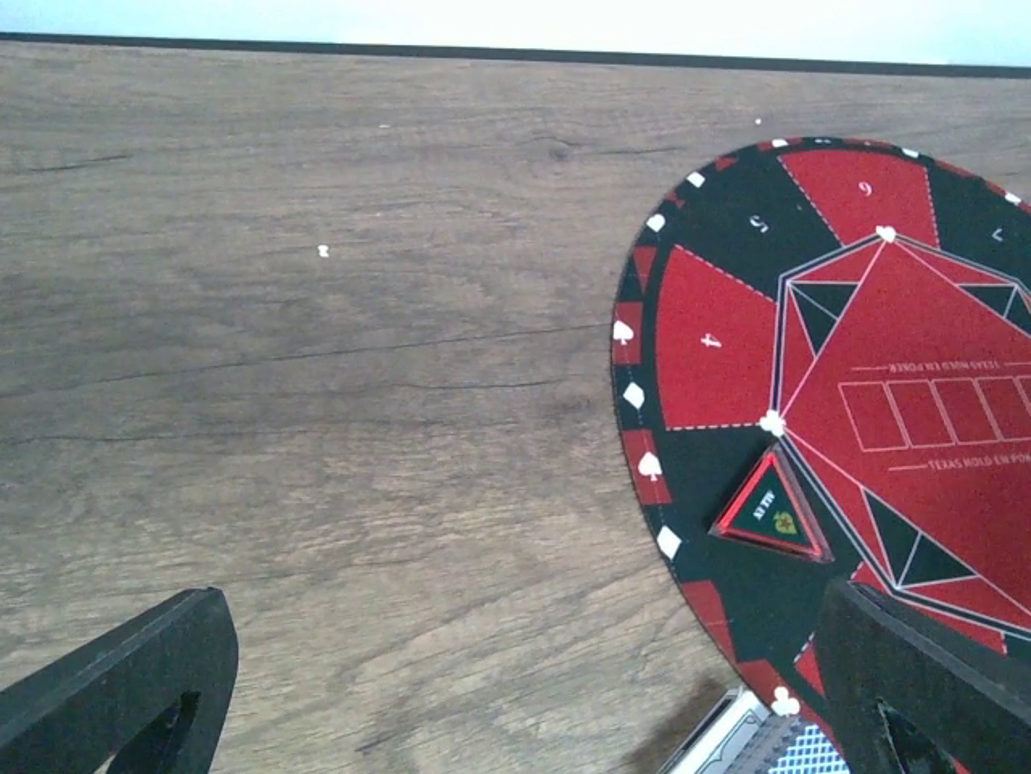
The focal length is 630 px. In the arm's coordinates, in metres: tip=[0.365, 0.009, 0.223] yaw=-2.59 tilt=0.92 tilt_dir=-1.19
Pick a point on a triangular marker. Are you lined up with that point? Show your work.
Triangular marker: at (767, 515)
Going straight down, the gripper lands at: (426, 679)
Error right in the picture ≈ 0.182 m
Error up in the picture ≈ 0.082 m
Picture right, in the arm's axes = (cos(yaw), sin(yaw)) = (cos(-2.59), sin(-2.59)) = (-0.852, -0.524)
Picture up, in the arm's axes = (-sin(yaw), cos(yaw)) = (0.524, -0.852)
Move = error right × picture right + error up × picture up = 0.182 × (-0.852, -0.524) + 0.082 × (0.524, -0.852) = (-0.112, -0.165) m
New position = tip + move = (0.365, 0.009) + (-0.112, -0.165) = (0.253, -0.156) m
Distance to move = √((-0.112)² + (-0.165)²) = 0.199 m
Lined up (within 0.02 m)? 0.199 ≥ 0.02, so no
